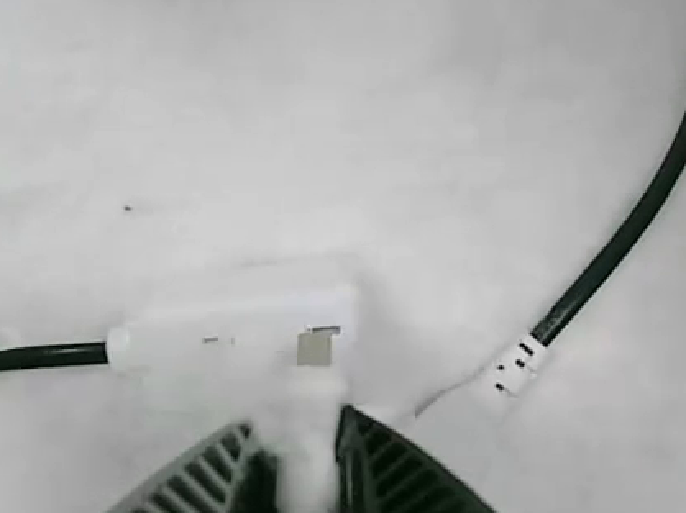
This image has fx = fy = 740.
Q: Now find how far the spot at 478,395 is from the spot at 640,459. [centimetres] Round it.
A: approximately 5 cm
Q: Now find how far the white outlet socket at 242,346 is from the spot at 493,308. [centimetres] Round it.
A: approximately 6 cm
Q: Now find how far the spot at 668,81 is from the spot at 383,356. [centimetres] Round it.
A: approximately 9 cm
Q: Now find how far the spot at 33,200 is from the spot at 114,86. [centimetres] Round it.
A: approximately 3 cm
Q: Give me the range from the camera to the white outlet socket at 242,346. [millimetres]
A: approximately 174 mm
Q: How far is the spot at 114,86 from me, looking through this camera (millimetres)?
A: approximately 146 mm
